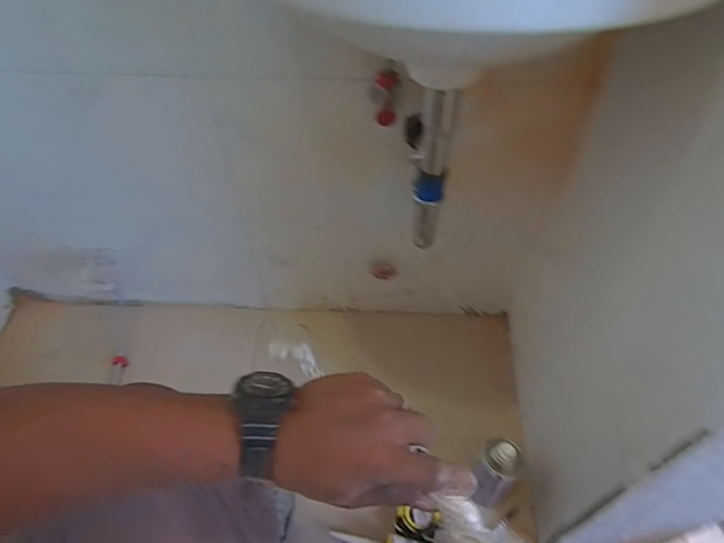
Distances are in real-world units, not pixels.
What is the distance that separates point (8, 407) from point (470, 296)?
2.919 feet

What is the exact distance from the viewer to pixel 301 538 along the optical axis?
2.527 ft

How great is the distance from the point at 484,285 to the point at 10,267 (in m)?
0.930

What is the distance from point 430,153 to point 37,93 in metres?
0.491

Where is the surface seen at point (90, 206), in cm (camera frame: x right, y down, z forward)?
(-48.4, -11.7, 83.4)

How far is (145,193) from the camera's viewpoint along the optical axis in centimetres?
88.5

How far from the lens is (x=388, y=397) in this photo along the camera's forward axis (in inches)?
13.17

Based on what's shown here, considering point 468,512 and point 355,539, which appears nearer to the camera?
point 468,512

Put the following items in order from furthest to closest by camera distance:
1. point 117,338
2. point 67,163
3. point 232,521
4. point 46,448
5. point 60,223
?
point 117,338
point 60,223
point 67,163
point 232,521
point 46,448

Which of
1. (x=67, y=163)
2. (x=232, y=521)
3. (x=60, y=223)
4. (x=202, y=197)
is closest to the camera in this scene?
(x=232, y=521)

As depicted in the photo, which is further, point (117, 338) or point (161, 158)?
point (117, 338)

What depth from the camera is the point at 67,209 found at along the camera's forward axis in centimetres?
80.8

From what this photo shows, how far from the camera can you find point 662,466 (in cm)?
44.7

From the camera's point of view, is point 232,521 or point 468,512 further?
point 232,521

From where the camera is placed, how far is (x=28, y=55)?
1.690 ft

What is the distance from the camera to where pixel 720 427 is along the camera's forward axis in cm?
37.5

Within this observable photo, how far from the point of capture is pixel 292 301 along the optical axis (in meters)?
1.082

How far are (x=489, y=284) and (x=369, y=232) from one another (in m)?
0.290

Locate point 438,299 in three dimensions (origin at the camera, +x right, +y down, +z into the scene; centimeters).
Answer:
(17.4, 6.4, 106.1)

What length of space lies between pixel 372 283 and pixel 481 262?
0.791ft

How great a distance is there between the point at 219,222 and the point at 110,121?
1.051 feet

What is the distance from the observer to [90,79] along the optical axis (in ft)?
2.059

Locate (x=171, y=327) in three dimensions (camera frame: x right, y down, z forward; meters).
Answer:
(-0.449, 0.131, 1.098)
